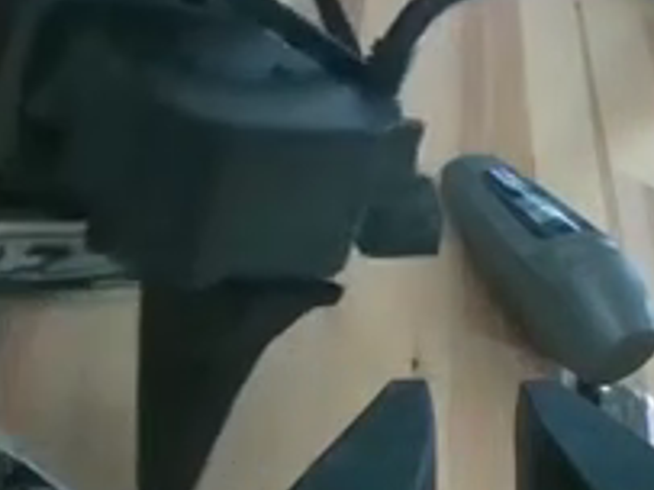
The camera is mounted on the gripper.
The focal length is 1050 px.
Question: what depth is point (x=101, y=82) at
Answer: Roughly 0.191 m.

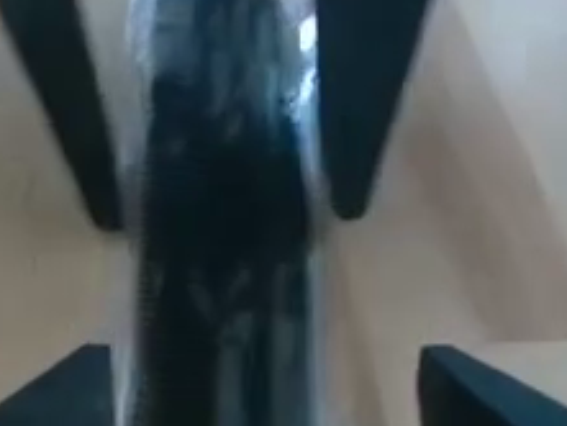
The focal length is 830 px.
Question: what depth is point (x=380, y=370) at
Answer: Roughly 0.134 m.

